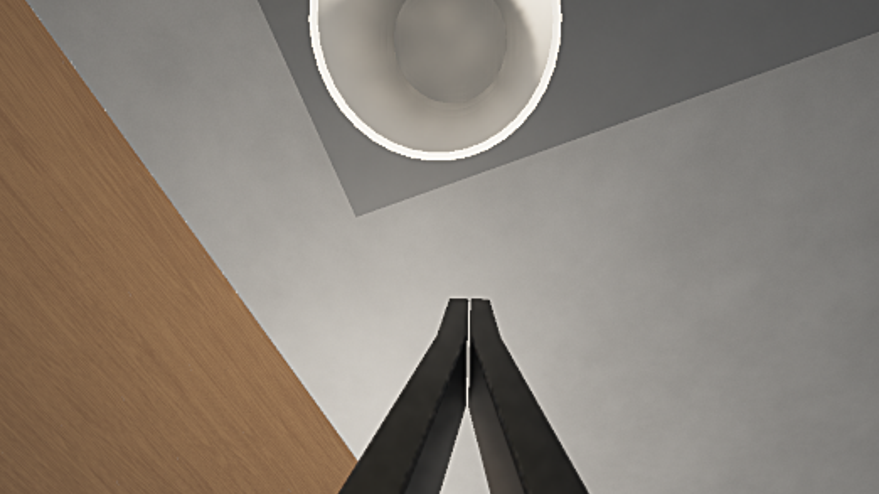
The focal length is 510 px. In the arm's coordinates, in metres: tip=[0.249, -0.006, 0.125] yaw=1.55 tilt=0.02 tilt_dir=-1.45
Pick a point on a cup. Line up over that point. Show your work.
Cup: pixel (435, 22)
Spot straight below the gripper: (478, 191)
Gap right in the image ≈ -0.025 m
Gap up in the image ≈ 0.087 m
Image right, in the arm's axes = (cos(yaw), sin(yaw)) = (cos(1.55), sin(1.55)) = (0.021, 1.000)
Image up, in the arm's axes = (-sin(yaw), cos(yaw)) = (-1.000, 0.021)
Move = gap right · image right + gap up · image up = -0.025 · (0.021, 1.000) + 0.087 · (-1.000, 0.021) = (-0.088, -0.023) m
New position = tip + move = (0.249, -0.006) + (-0.088, -0.023) = (0.161, -0.029) m
Length of the move = √((-0.088)² + (-0.023)²) = 0.091 m
Lined up before the move (within 0.02 m)? 0.091 ≥ 0.02, so no
